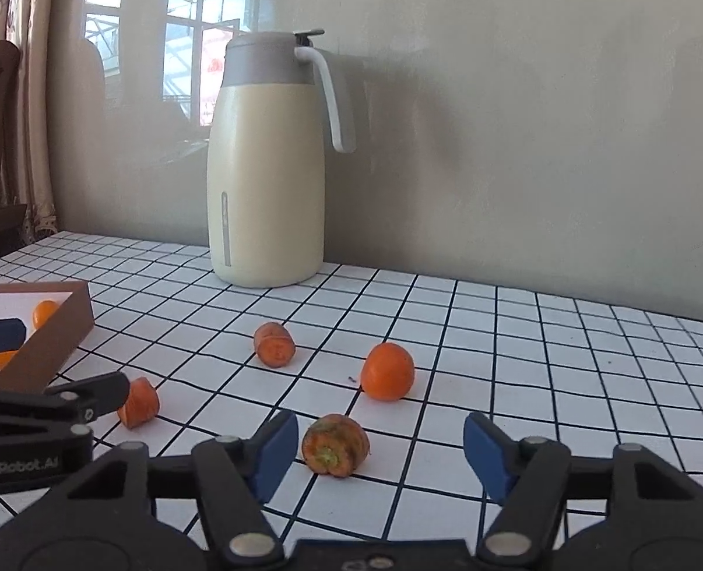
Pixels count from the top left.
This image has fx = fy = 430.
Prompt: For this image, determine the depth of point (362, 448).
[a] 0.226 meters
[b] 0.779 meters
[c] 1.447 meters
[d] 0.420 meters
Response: a

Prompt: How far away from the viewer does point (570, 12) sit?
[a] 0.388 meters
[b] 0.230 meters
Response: a

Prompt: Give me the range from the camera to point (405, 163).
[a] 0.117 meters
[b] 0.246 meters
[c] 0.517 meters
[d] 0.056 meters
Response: c

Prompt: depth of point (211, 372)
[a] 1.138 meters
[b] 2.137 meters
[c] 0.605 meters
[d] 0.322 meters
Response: d

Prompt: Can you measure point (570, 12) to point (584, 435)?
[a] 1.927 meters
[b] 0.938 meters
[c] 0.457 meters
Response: c

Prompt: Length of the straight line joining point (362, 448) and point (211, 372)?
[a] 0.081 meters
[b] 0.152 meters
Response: b

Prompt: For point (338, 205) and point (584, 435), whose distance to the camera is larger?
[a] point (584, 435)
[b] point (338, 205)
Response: b

